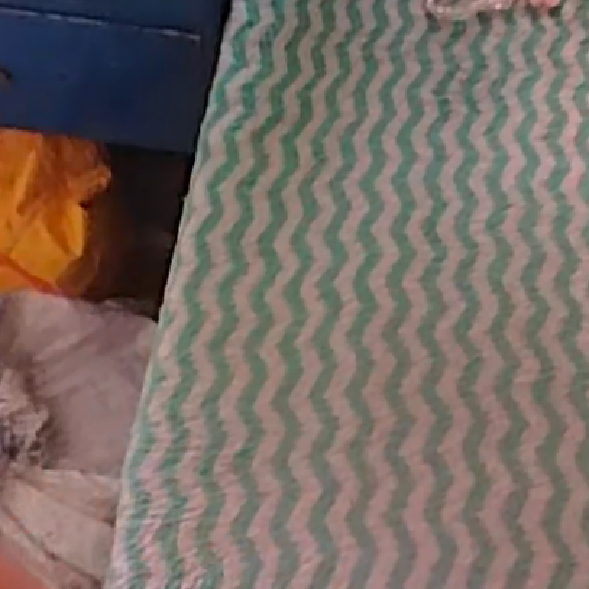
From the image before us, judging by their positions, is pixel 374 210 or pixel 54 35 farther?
pixel 54 35

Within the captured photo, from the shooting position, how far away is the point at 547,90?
0.592 m

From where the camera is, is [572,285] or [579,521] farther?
[572,285]

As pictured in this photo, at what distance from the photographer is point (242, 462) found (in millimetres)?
491

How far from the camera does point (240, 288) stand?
53.4 centimetres

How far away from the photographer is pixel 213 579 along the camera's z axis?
0.466m

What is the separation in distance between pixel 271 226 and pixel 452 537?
0.192 meters

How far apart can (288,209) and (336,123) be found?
0.202 feet

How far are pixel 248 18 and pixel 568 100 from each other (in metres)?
0.199

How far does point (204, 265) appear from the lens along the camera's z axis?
53.9 cm

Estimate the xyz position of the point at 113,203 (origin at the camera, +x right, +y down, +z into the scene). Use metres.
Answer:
(-0.151, -0.076, 0.845)

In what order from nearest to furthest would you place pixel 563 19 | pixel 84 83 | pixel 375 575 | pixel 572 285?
1. pixel 375 575
2. pixel 572 285
3. pixel 563 19
4. pixel 84 83

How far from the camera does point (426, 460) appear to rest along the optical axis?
1.590 feet

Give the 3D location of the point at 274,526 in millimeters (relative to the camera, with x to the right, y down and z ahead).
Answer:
(-9, 108, 474)

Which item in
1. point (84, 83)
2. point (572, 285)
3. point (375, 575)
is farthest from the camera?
point (84, 83)

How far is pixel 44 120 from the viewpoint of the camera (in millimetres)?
730

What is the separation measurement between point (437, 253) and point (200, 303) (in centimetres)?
13.0

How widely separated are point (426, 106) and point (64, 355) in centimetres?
38.0

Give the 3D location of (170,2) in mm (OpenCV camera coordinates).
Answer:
(-79, -186, 637)

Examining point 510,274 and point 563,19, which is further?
point 563,19

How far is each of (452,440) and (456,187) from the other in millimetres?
150

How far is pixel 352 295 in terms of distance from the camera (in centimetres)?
53.1

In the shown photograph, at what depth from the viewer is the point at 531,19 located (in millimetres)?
615
